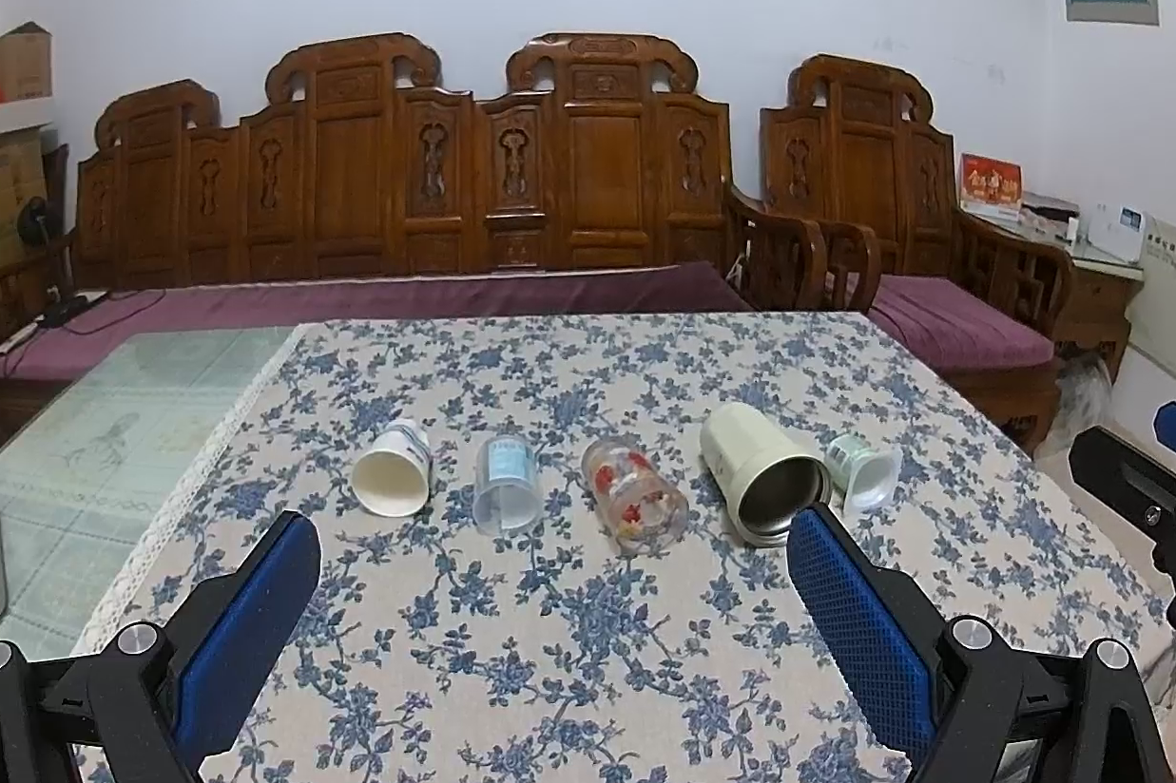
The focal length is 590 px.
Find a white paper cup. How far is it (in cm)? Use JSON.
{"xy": [393, 468], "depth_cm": 49.4}
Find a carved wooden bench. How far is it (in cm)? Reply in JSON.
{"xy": [414, 198], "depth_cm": 152.7}
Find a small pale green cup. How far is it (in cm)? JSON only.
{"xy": [866, 468], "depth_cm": 49.7}
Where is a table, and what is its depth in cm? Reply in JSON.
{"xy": [557, 654], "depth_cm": 37.1}
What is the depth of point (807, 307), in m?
1.054
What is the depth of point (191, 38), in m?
1.384
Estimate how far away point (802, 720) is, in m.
0.303
